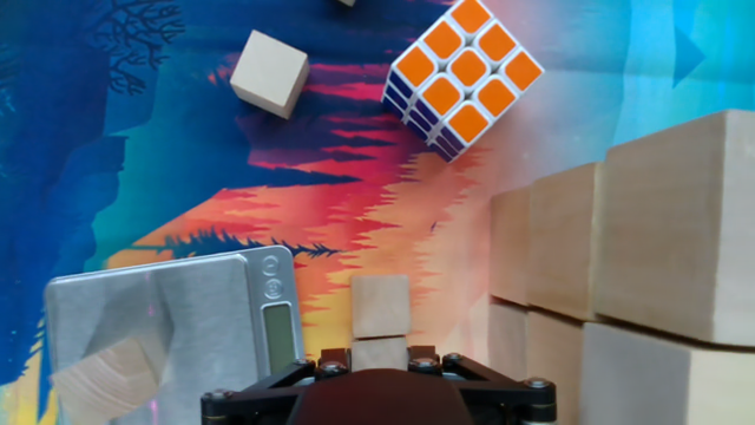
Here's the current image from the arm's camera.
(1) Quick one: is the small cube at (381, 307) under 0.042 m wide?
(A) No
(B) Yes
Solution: (B) Yes
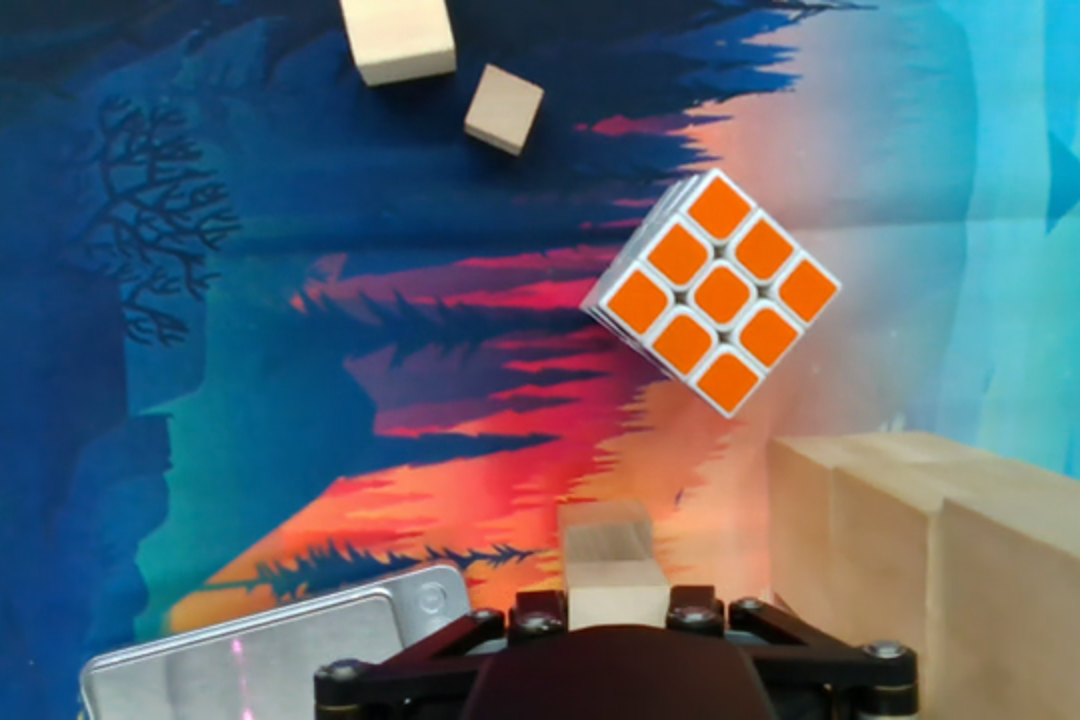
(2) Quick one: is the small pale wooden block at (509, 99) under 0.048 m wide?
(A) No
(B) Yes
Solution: (B) Yes
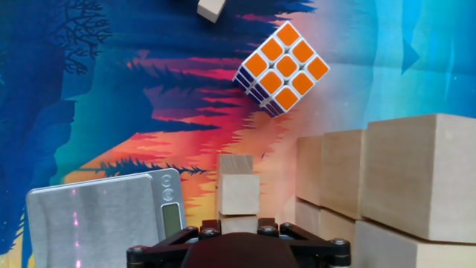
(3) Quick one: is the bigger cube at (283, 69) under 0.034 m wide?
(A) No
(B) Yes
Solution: (A) No
